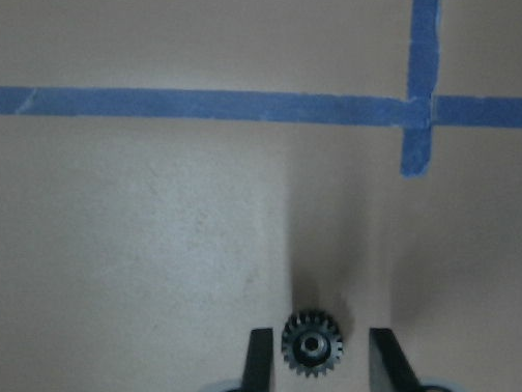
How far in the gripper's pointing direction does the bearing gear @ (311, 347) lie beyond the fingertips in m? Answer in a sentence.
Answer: It's 0.013 m.
